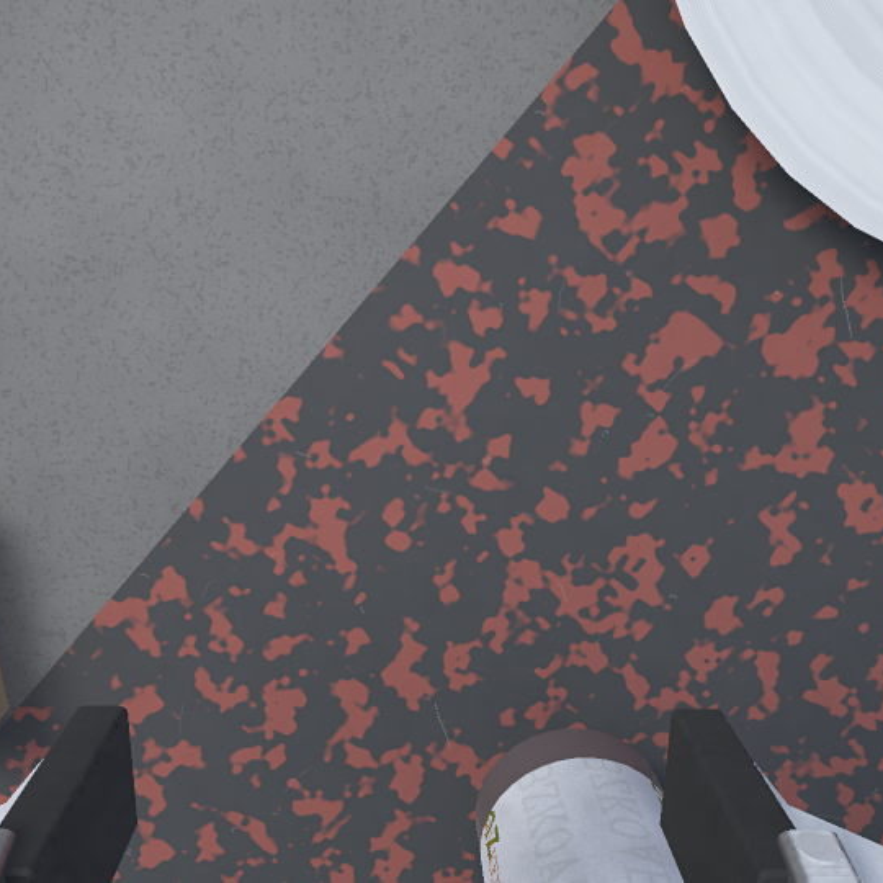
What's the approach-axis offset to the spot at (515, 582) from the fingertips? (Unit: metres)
~0.116 m
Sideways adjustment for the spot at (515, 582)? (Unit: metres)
right 0.032 m
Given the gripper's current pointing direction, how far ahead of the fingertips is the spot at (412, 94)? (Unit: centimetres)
~12.0 cm
